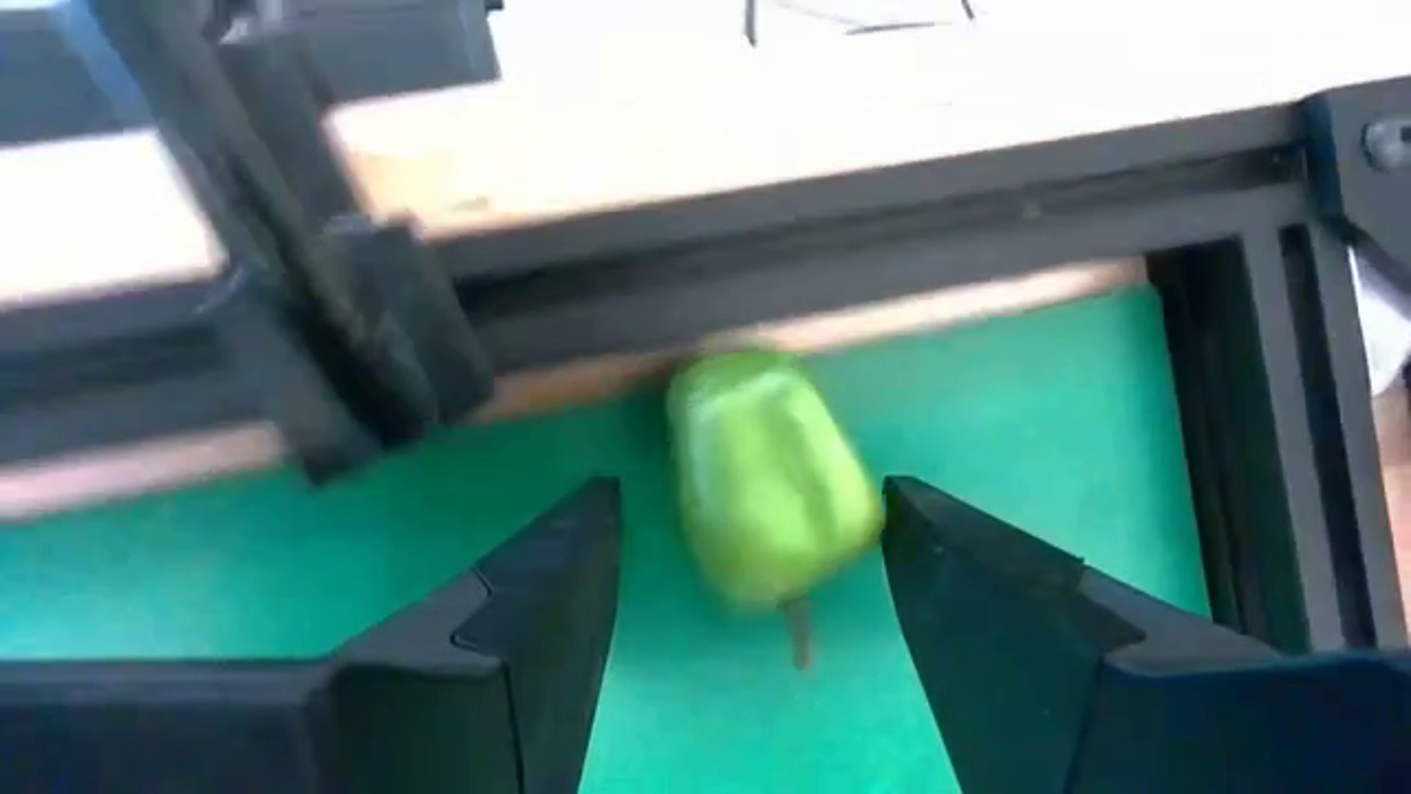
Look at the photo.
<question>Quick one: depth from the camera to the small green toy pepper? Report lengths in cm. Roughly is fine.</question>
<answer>10</answer>
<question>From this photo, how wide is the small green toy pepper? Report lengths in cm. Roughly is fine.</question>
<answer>3</answer>
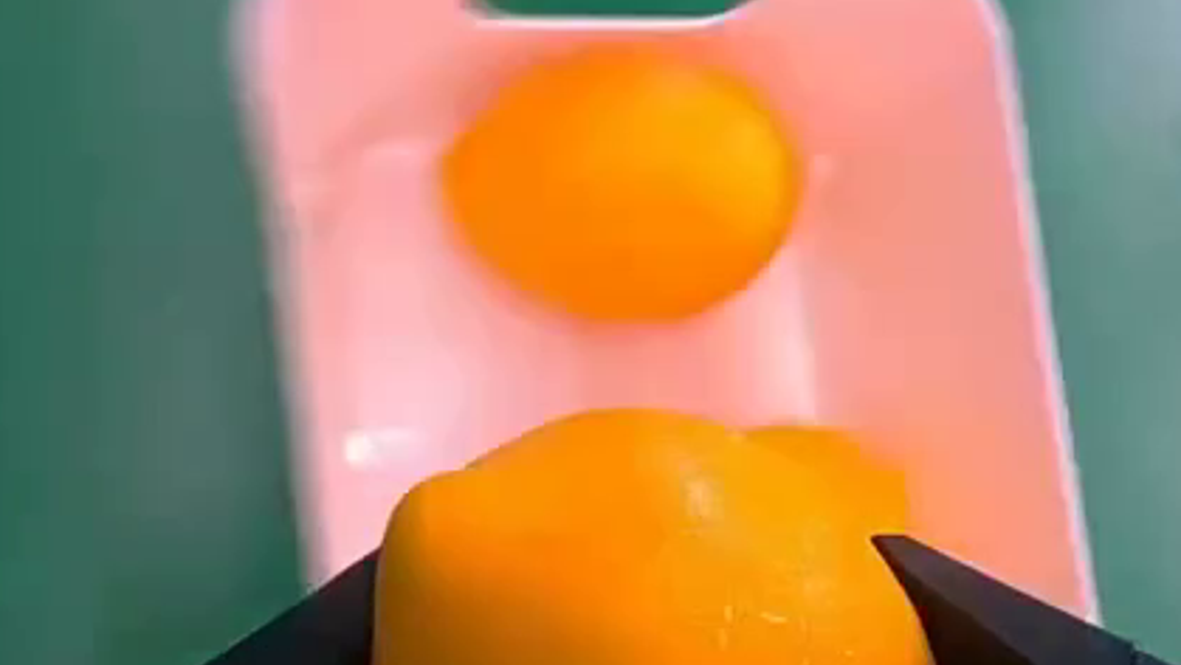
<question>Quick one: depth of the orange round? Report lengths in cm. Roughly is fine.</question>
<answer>19</answer>
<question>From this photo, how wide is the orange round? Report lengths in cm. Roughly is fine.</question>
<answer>7</answer>
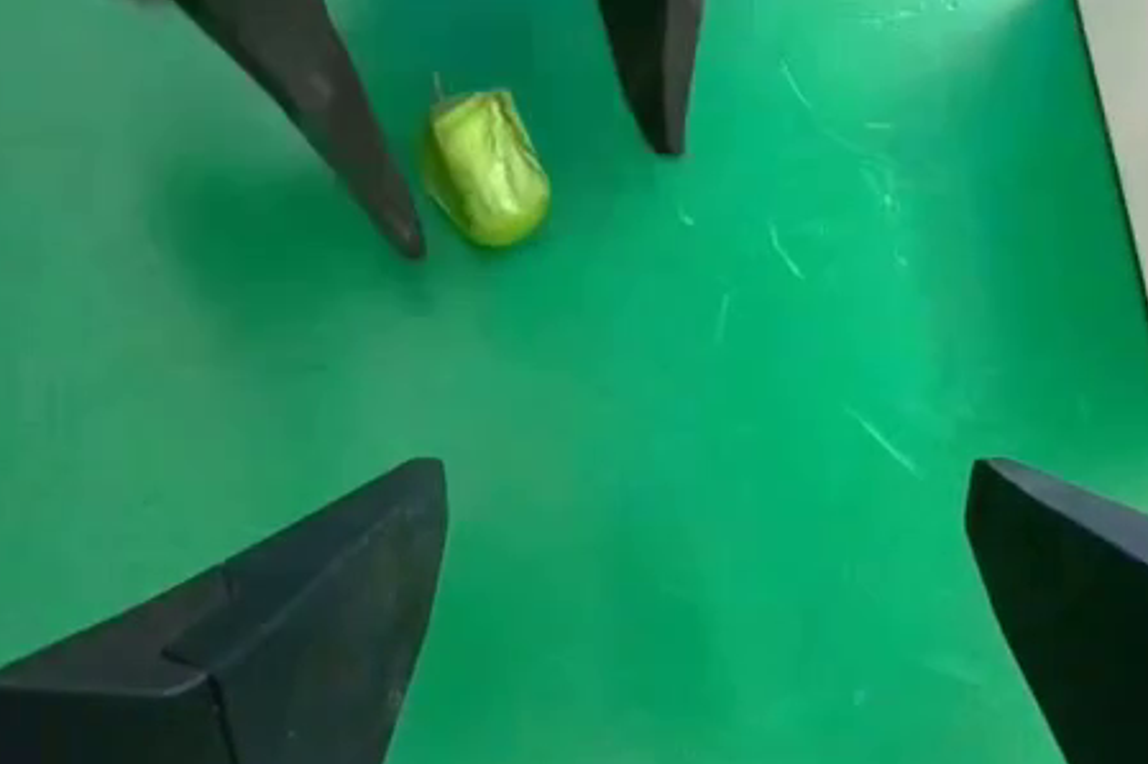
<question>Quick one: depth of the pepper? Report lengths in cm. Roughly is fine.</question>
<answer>19</answer>
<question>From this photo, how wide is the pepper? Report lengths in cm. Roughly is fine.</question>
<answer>3</answer>
